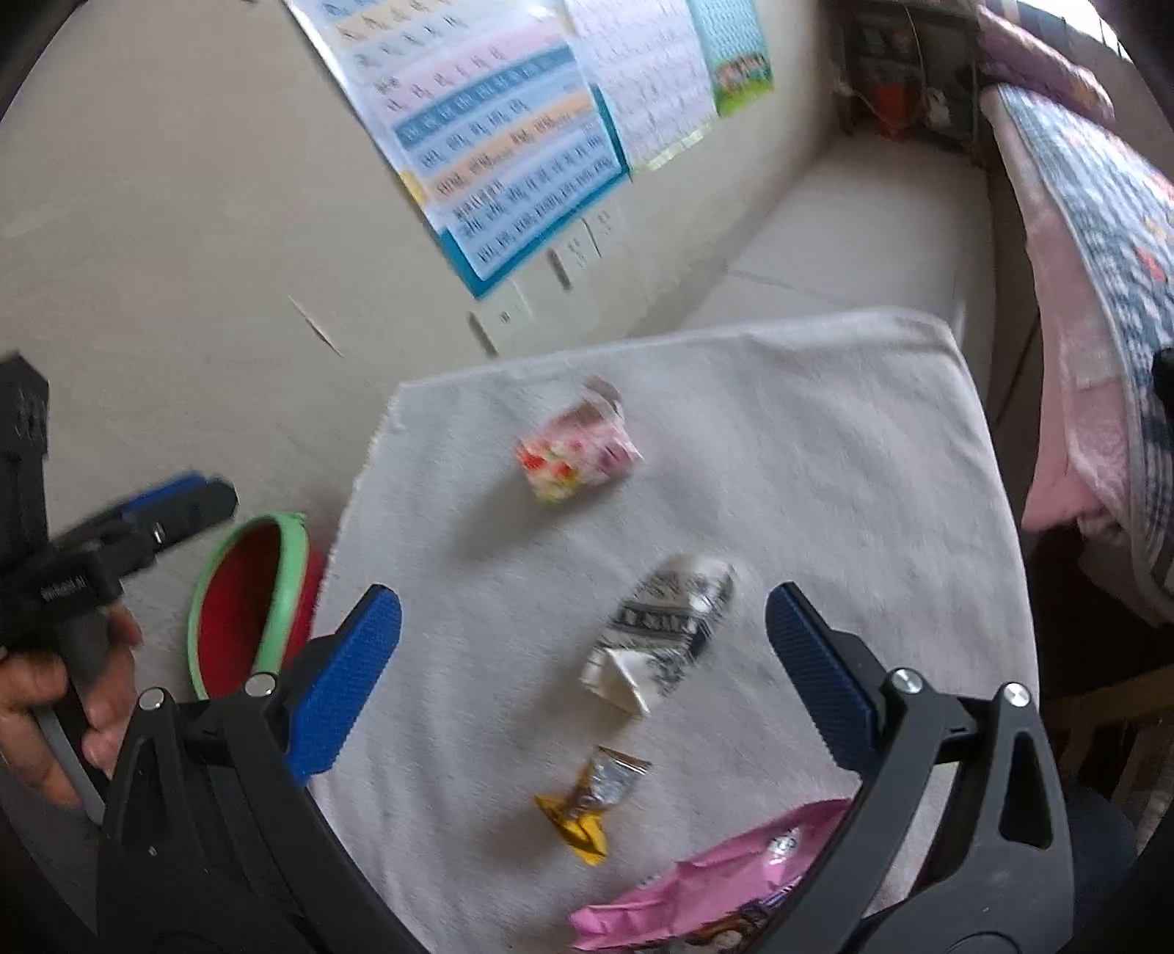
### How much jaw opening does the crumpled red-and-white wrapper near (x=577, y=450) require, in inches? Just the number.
3.0

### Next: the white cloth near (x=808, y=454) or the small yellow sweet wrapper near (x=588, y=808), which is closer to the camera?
small yellow sweet wrapper

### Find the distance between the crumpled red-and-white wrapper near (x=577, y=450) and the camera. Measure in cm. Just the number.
29.5

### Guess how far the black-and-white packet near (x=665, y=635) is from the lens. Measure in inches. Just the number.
8.3

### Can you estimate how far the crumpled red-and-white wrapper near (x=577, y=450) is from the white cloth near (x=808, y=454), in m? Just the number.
0.155

